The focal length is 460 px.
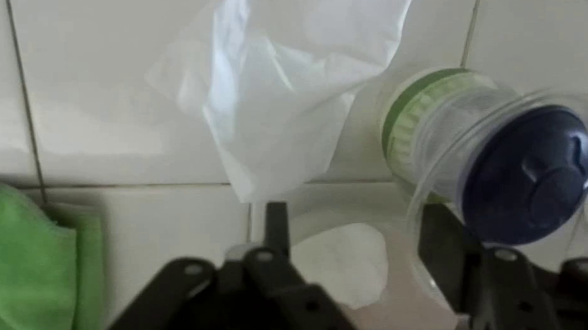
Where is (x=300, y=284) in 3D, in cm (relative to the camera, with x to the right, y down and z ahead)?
(0.1, 2.8, 10.7)

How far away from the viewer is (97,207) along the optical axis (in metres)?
0.25

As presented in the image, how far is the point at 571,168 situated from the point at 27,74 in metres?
0.24

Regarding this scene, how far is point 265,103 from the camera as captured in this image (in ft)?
0.69

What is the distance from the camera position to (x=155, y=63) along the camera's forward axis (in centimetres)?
22.5

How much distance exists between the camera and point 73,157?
0.781 ft

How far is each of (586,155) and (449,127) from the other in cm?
4.9

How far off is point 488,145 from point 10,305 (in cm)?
24.4

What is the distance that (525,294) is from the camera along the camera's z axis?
10.2 centimetres

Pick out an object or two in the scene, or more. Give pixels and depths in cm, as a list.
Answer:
- blue-lidded jar (530,175): 17.2 cm

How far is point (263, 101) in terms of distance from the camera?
210mm

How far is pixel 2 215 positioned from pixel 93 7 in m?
0.12

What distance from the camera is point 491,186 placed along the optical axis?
0.577 feet

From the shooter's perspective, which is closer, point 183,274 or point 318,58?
point 183,274

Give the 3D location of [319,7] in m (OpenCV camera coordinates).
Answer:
(0.011, -0.072, 0.214)

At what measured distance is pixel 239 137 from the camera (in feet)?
0.64

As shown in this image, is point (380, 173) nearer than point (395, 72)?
No

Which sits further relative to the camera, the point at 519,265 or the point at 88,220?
the point at 88,220
